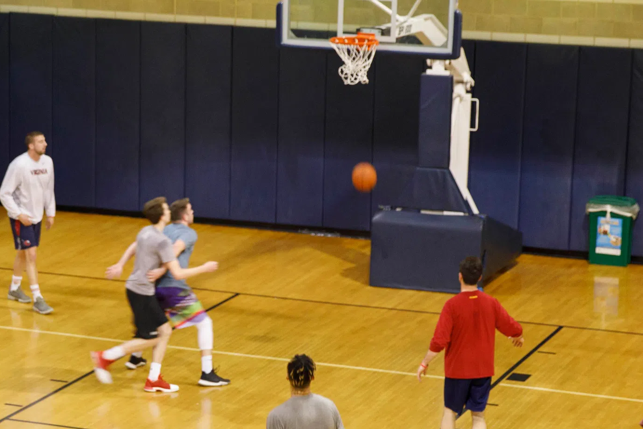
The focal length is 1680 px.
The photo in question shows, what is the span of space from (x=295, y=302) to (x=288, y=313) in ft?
1.71

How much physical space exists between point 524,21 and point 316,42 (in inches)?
139

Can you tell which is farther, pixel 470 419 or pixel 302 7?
pixel 302 7

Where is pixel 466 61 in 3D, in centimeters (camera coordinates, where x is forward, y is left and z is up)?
(1977, -167, 177)

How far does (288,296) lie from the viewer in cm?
1816

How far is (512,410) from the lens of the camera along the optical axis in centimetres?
1432

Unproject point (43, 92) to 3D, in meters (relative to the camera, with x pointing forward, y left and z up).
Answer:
(22.13, 3.68, 1.61)

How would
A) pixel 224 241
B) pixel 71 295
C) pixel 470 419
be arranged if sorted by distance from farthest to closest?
1. pixel 224 241
2. pixel 71 295
3. pixel 470 419

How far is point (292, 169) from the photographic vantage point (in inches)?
847

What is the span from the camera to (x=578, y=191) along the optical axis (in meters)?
20.5

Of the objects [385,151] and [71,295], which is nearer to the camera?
[71,295]

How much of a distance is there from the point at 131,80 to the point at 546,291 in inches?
249

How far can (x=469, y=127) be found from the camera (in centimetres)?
1997

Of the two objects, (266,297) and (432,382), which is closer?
(432,382)

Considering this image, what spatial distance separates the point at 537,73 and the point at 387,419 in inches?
300

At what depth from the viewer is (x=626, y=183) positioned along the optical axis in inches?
806

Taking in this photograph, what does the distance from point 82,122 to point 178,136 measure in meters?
1.34

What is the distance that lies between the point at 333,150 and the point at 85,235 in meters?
3.31

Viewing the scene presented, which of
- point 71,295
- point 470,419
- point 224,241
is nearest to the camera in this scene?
point 470,419

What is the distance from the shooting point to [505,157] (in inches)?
815

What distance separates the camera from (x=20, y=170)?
16.1m

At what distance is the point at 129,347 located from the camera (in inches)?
560

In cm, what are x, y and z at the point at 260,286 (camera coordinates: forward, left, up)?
(1859, 68, -79)
